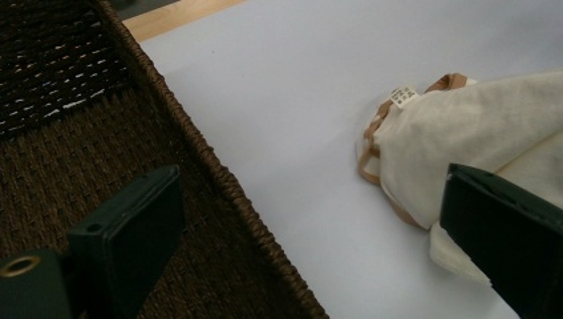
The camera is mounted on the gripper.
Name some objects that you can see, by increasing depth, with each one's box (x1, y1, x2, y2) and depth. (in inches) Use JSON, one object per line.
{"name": "cream cloth garment", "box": [357, 70, 563, 282], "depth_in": 6.1}
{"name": "brown wicker basket", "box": [0, 0, 327, 318], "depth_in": 11.3}

